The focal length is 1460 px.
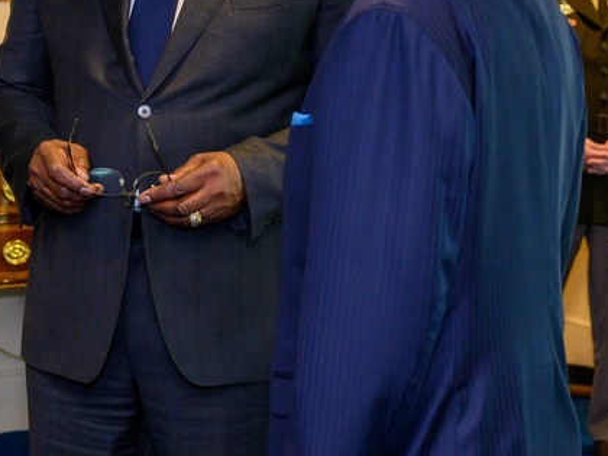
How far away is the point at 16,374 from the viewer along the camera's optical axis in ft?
18.3

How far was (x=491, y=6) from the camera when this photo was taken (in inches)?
68.7

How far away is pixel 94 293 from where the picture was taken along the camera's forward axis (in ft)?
8.26

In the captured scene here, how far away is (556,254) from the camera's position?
1.87 metres

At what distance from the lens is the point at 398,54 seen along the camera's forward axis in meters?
1.66

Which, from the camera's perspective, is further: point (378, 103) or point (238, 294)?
point (238, 294)

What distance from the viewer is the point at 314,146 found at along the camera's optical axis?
1.71 meters

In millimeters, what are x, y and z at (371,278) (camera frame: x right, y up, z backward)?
(76, -57, -1659)

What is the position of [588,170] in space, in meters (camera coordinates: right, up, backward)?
(1.02, 0.21, -5.29)

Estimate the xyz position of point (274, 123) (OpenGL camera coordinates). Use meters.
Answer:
(-0.05, 0.19, -2.61)

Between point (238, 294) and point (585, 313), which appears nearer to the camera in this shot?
point (238, 294)

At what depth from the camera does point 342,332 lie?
1.68m

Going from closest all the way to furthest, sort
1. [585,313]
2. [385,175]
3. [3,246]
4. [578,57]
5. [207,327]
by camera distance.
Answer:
[385,175]
[578,57]
[207,327]
[3,246]
[585,313]

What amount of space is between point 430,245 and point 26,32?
1340 millimetres

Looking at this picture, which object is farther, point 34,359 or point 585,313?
point 585,313

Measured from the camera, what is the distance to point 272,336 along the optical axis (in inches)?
101

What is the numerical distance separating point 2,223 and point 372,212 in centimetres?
344

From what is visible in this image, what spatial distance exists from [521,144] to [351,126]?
223 mm

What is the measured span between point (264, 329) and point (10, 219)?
8.34 ft

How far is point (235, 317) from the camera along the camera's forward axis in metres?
2.53

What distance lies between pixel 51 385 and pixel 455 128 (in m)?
1.17

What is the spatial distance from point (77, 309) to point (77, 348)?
0.07 meters

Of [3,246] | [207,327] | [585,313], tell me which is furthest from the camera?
[585,313]
